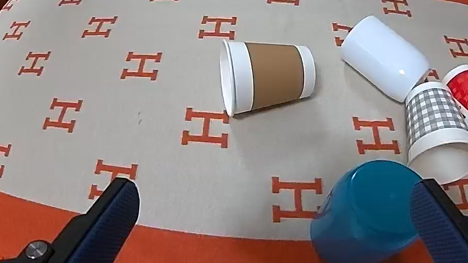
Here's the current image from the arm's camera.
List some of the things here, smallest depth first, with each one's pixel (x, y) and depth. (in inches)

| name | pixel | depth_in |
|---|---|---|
| brown paper cup | [254, 76] | 11.3 |
| white cup | [371, 48] | 13.1 |

